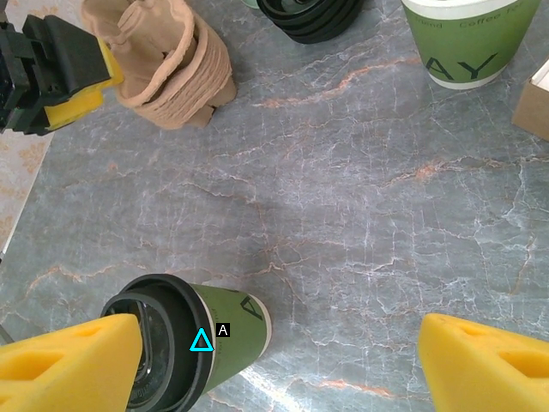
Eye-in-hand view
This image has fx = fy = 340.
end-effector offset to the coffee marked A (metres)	0.044 to the left; 0.083 down; 0.071 forward
